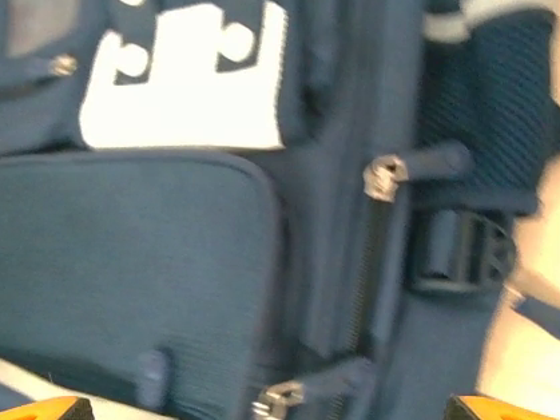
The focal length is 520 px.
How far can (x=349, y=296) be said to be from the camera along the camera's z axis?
0.599ft

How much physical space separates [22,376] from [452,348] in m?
0.178

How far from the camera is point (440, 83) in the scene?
205 mm

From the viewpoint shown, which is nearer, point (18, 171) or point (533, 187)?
point (533, 187)

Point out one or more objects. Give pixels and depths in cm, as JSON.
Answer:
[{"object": "backpack", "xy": [107, 262], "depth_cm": 21.5}]

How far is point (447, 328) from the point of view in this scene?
19.2cm

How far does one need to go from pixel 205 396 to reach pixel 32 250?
0.119 m

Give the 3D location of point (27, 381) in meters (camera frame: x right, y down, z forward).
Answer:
(-0.108, 0.073, 0.217)

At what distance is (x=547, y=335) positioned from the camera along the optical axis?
0.223 metres

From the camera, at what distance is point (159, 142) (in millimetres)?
221

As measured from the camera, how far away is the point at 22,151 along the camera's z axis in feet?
0.919

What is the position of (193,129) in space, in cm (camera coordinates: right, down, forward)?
(-3.5, -3.3, 21.3)

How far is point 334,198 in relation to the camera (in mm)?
185

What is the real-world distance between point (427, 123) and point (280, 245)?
0.077 meters

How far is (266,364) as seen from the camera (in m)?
0.170

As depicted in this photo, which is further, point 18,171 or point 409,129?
point 18,171

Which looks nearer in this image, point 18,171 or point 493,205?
point 493,205
